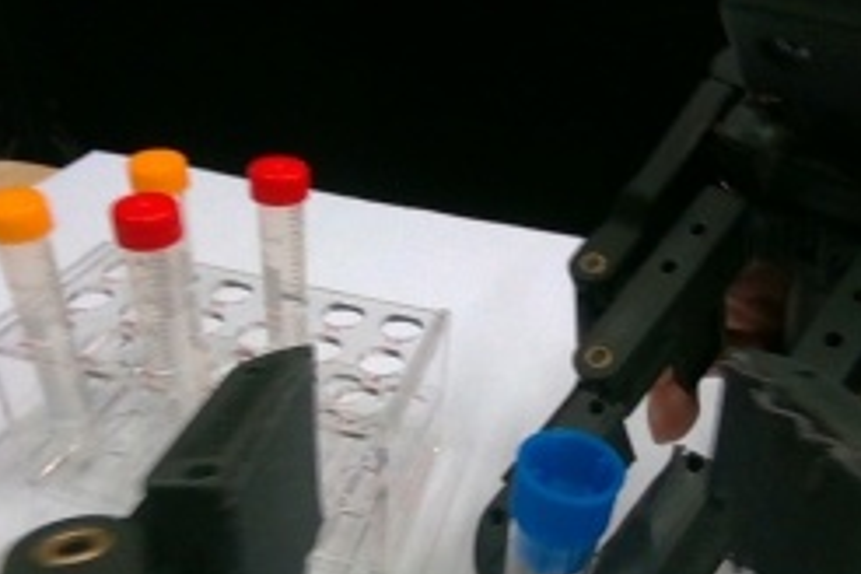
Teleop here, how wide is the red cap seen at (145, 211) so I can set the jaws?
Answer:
1.9 centimetres
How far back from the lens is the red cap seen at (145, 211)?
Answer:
23.2 centimetres
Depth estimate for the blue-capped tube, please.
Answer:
11.9 centimetres
